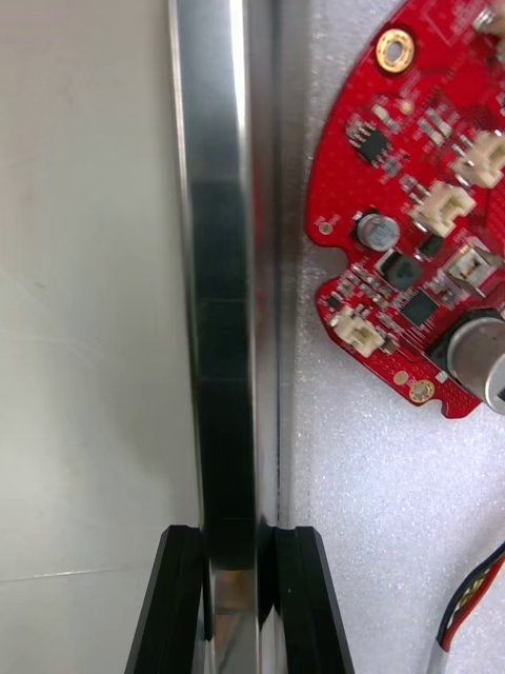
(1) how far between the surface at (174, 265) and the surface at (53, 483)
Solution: 7cm
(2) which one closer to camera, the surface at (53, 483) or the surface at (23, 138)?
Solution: The surface at (23, 138)
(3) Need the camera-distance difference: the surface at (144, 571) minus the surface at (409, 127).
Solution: 4cm
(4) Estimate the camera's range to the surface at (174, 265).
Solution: 10cm
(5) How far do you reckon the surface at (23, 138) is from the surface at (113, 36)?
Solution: 3cm
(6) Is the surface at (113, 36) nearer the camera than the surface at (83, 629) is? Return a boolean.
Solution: True
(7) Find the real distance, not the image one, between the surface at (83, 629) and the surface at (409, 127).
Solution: 17cm
